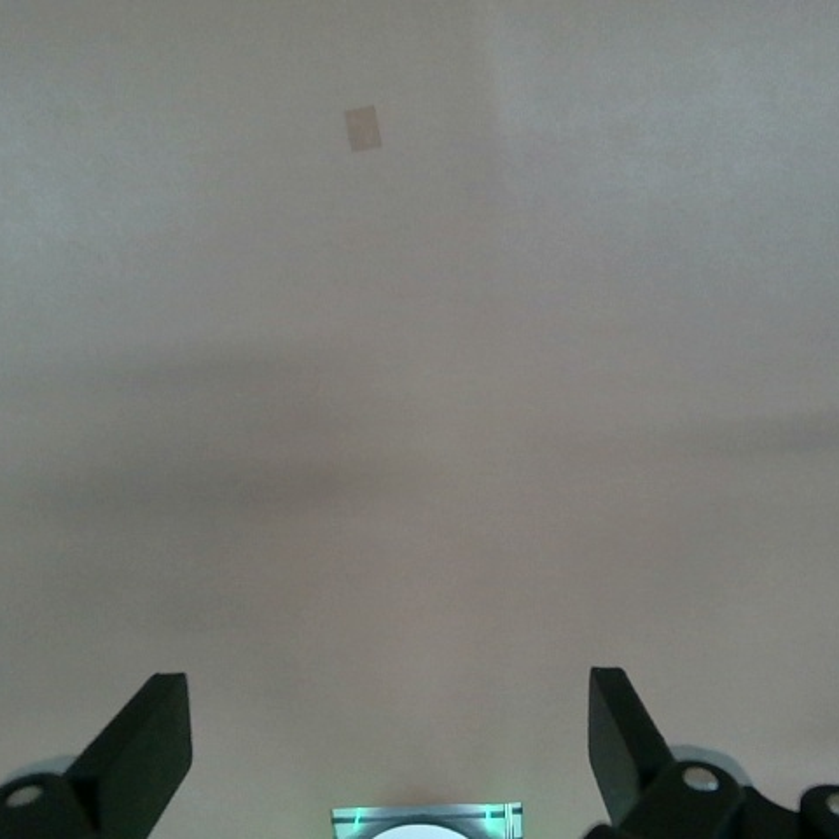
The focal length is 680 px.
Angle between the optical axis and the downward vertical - 15°
